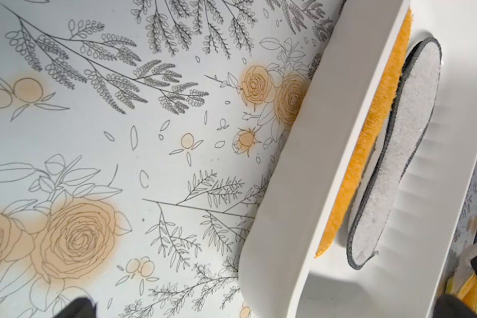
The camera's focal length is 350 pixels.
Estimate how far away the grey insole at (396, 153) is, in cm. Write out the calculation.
Physical size ~ 25.2 cm
Opposite edges: (358, 269), (434, 39)
Size in pixels = sqrt((434 - 358)**2 + (269 - 39)**2) = 242 px
Depth = focal length * physical size / size in pixels = 350 * 25.2 / 242 = 36.4 cm
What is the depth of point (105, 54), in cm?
18.0
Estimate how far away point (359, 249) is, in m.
0.34
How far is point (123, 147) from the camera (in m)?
0.19
